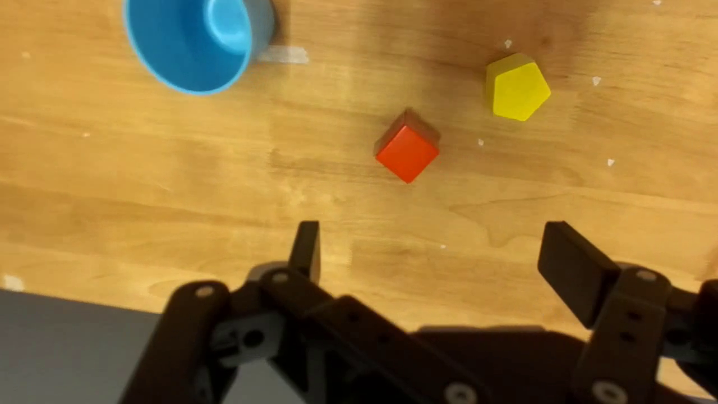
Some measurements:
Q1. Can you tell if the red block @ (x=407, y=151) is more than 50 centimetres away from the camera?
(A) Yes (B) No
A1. (B)

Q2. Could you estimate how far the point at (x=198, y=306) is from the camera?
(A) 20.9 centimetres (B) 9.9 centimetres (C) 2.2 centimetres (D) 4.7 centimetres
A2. (B)

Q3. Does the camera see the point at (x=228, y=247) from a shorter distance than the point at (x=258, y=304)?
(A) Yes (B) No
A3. (B)

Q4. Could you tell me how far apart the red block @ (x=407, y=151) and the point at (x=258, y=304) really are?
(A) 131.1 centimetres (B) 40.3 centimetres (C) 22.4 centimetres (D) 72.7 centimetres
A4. (C)

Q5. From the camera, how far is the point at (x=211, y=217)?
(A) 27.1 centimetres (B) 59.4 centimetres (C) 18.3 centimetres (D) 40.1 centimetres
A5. (D)

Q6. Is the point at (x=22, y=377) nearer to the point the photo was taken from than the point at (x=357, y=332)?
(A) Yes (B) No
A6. (B)

